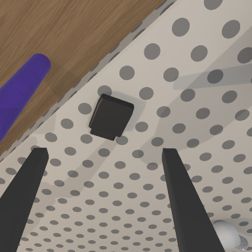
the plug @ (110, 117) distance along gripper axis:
53 mm.
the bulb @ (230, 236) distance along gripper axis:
35 mm.
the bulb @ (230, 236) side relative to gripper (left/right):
Right.
